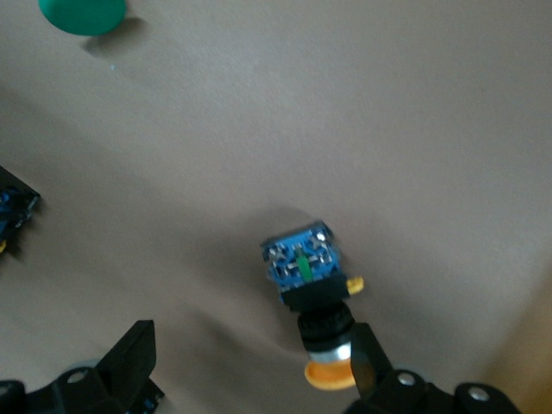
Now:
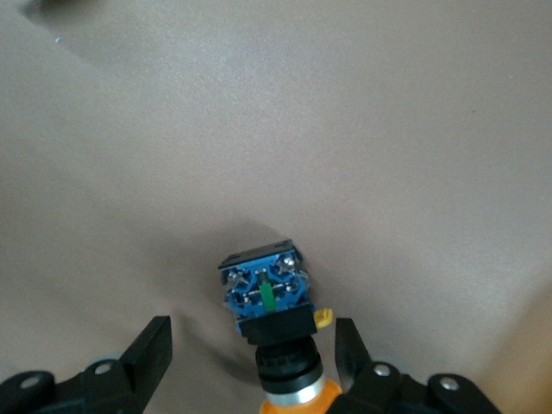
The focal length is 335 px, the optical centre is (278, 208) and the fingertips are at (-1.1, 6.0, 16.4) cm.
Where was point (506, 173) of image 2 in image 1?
[519, 144]
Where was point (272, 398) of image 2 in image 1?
[315, 357]
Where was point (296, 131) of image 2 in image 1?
[318, 123]
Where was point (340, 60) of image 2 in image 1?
[353, 57]
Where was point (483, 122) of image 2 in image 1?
[492, 97]
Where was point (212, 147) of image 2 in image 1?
[247, 144]
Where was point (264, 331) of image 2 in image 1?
[303, 298]
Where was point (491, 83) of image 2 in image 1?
[497, 62]
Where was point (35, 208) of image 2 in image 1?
[104, 210]
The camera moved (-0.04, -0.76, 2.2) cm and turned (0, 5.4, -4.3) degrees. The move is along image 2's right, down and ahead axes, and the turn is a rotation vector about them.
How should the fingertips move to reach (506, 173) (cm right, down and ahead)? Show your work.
Same point in image 1: (519, 144)
Lens distortion: small
Corrected for the turn = (519, 144) rotated by (0, -5.4, 4.3) degrees = (478, 164)
Shift in x = 478 - 506 = -28 px
Pixels from centre = 478 - 278 = 200 px
Depth = (focal length × move right - pixels from centre × move ahead) / shift = (335 × (-0.04) - 200 × 2.2) / (-28) = (-13.4 - 440) / (-28) = -453.4 / (-28) = 16.2 cm
Right of the camera ≈ 11.2 cm
Down from the camera ≈ -1.7 cm
Offset = (right, down, depth) - fingertips = (11.2, -1.7, 16.2) - (-1.1, 6.0, 16.4) = (12.3, -7.7, -0.2) cm
Between the fingers? no
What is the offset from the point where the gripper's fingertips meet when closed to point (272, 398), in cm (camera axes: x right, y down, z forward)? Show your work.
Same point in image 1: (315, 357)
Lens distortion: small
Corrected for the turn = (315, 357) rotated by (0, -5.4, 4.3) degrees = (272, 358)
Shift in y = 358 - 398 = -40 px
Pixels from centre = 358 - 208 = 150 px
Depth = (focal length × move down - pixels from centre × move ahead) / shift = (335 × (-0.76) - 150 × 2.2) / (-40) = (-254.6 - 330) / (-40) = -584.6 / (-40) = 14.6 cm
Right of the camera = (x - centre x) × depth / focal length = (272 - 278) × 14.6 / 335 = -0.3 cm
Down from the camera = (y - centre y) × depth / focal length = (398 - 208) × 14.6 / 335 = 8.3 cm
Offset = (right, down, depth) - fingertips = (-0.3, 8.3, 14.6) - (-1.1, 6.0, 16.4) = (0.8, 2.3, -1.8) cm
Between the fingers? no
